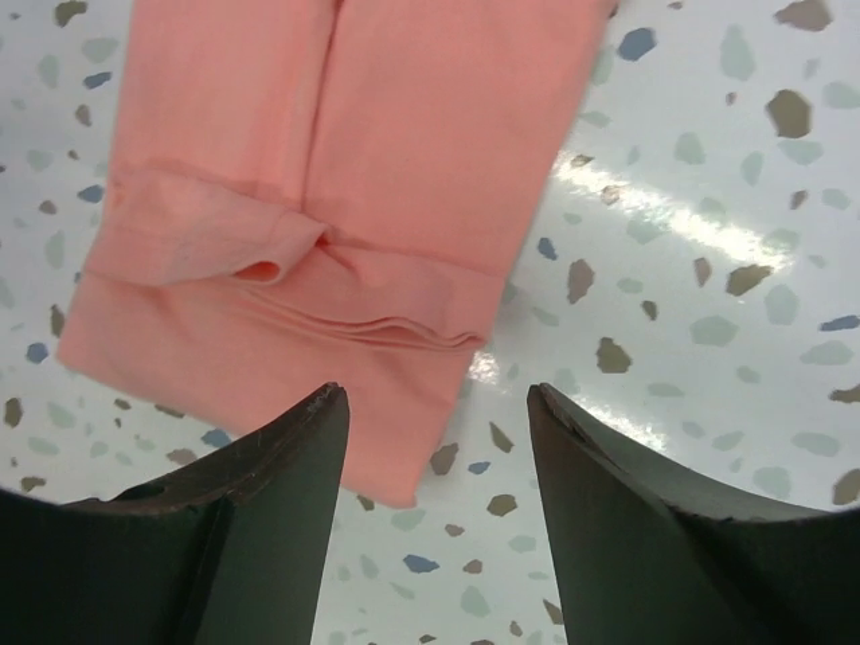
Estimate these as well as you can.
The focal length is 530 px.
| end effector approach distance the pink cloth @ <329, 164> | 14.4 cm |
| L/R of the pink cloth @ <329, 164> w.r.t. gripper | left |
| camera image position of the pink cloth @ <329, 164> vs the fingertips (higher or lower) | higher |
